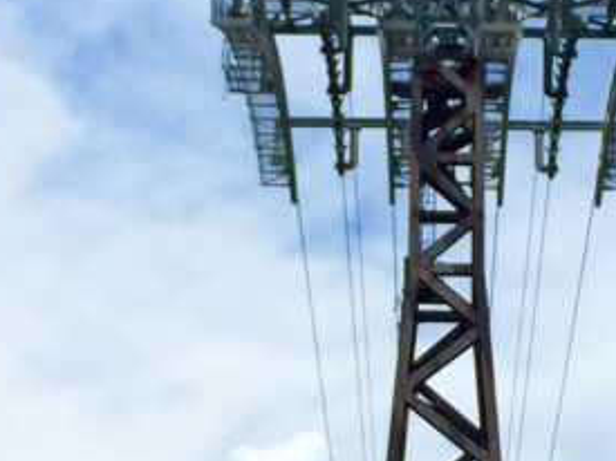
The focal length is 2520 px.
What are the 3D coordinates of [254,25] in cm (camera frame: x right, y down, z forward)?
(-62, -237, 2916)

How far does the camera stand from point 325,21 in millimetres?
30005

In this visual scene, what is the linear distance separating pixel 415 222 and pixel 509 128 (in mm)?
2984

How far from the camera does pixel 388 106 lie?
3194 centimetres

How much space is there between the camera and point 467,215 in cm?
3066

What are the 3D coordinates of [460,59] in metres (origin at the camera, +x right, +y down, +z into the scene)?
(1.89, -2.12, 31.13)

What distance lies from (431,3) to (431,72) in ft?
3.42

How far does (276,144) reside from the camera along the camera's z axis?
31.3 meters

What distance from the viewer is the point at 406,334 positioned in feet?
97.0

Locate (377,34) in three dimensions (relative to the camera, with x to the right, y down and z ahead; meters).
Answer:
(0.85, -2.39, 30.66)

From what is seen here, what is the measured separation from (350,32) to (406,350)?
4.05 m

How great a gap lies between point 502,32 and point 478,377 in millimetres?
4209

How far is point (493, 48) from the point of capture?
3050 centimetres

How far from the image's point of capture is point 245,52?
29.7 meters

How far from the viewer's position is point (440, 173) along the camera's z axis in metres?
31.0

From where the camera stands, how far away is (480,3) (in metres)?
30.2
